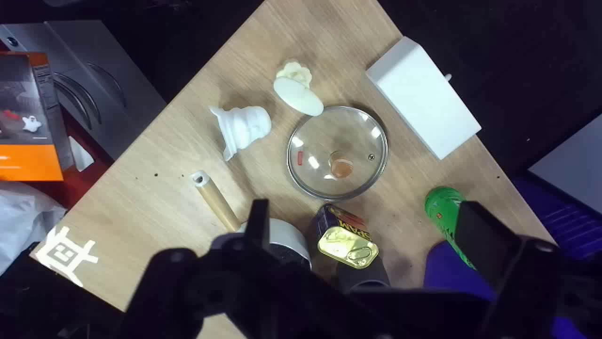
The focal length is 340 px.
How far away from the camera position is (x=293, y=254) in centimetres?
66.4

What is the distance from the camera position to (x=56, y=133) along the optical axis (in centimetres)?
67.2

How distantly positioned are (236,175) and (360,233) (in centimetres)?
22.7

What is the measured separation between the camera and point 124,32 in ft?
3.80

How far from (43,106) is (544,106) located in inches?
63.84

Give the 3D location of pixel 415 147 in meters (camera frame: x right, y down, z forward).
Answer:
(0.192, -0.040, 0.577)

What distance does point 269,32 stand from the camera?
19.32 inches

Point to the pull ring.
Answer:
(360, 253)

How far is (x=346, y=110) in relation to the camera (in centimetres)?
53.5

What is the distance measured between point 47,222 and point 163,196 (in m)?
0.32

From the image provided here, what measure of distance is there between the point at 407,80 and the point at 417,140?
0.13 metres

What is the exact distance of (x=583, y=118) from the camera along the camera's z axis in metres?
1.41

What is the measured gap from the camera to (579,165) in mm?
1315

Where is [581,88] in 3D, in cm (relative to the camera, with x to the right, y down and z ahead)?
(109.4, -32.3, 134.7)

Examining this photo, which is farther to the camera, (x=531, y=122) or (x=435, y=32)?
(x=531, y=122)

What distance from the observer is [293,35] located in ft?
1.62

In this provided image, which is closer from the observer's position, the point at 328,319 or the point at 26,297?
the point at 328,319

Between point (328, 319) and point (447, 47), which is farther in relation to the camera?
point (447, 47)
